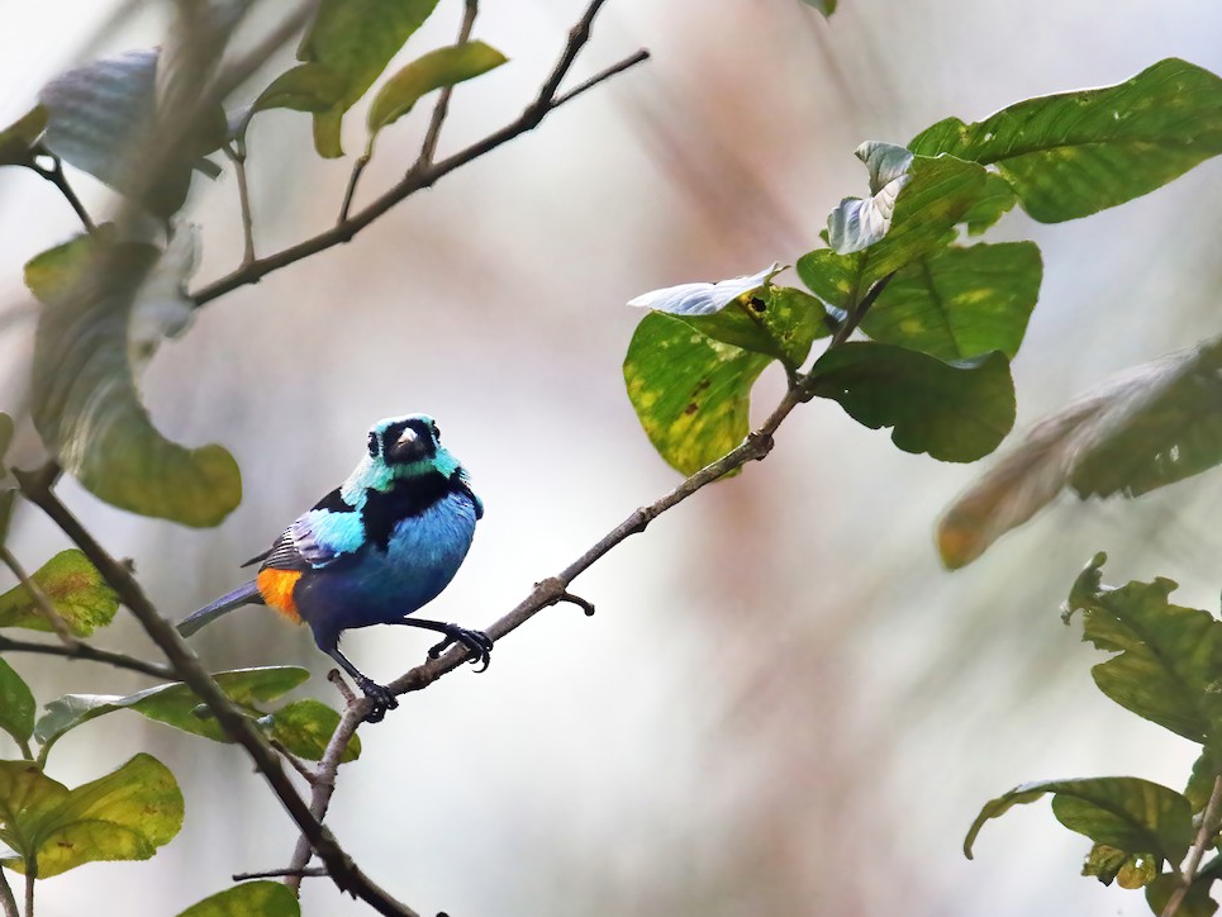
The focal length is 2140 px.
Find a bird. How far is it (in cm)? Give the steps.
Pixel: (372, 550)
Opposite edges: (188, 635), (461, 462)
Size in pixels = √((461 − 188)² + (635 − 462)²) = 323 px
Physical size ≈ 10.2 cm
Depth = focal length × physical size / size in pixels = 2140 × 10.2 / 323 = 67.6 cm
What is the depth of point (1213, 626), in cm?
39.3
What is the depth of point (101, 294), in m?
0.331
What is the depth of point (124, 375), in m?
0.333
